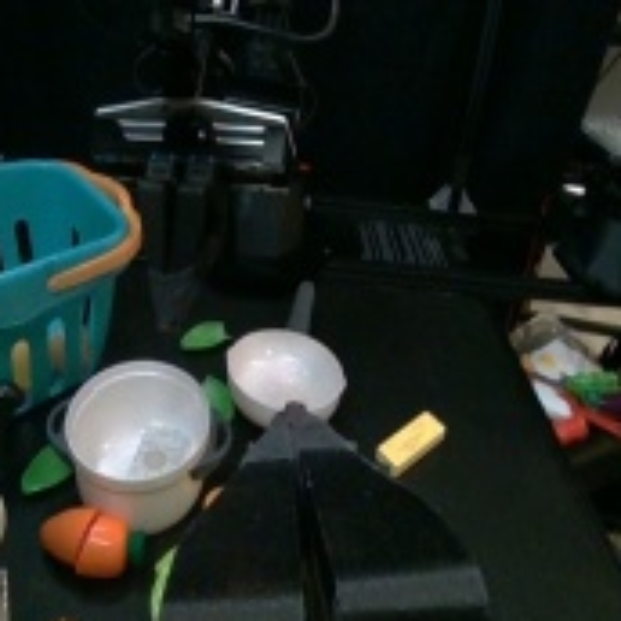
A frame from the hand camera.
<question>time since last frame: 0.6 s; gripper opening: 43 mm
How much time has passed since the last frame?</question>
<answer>It has been 0.6 s since the last frame.</answer>
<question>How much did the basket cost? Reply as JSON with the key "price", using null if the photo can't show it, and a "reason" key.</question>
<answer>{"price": null, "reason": "The photo does not show what the basket cost."}</answer>
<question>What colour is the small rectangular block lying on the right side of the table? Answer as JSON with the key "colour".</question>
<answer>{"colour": "yellow"}</answer>
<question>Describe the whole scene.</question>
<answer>A dark gripper reaches over a black tabletop holding a pale two-handled pot, a pale pan with a grey handle, a yellow block, an orange carrot-like toy and some green leaf-shaped pieces. A teal basket with an orange handle stands on the left. Dark robotic equipment is in the background, and more colourful items sit off to the right.</answer>
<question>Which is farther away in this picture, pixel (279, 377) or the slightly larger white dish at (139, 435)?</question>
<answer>Pixel (279, 377) is deeper.</answer>
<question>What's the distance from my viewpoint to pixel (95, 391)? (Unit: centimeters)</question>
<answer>I'd say 44.9 centimeters.</answer>
